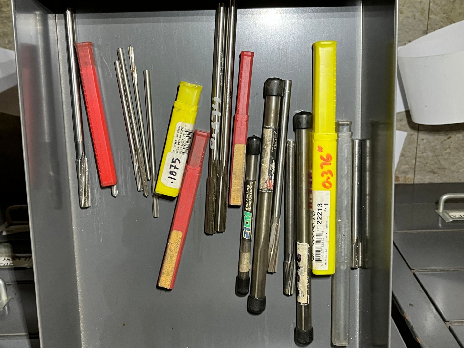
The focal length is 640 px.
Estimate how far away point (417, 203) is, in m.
0.706
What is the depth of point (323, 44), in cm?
51.2
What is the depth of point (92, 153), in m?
0.548
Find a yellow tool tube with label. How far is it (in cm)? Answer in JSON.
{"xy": [324, 157], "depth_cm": 51.3}
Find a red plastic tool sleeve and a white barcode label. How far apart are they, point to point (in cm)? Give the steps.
Red plastic tool sleeve: pixel (183, 209), depth: about 54.1 cm
White barcode label: pixel (320, 229), depth: about 52.4 cm
Gap across the image: about 11.6 cm
Depth gap = 54.1 - 52.4 = 1.7 cm
Total distance = sqrt(gap across the image^2 + depth gap^2) = sqrt(11.6^2 + 1.7^2) = 11.7 cm
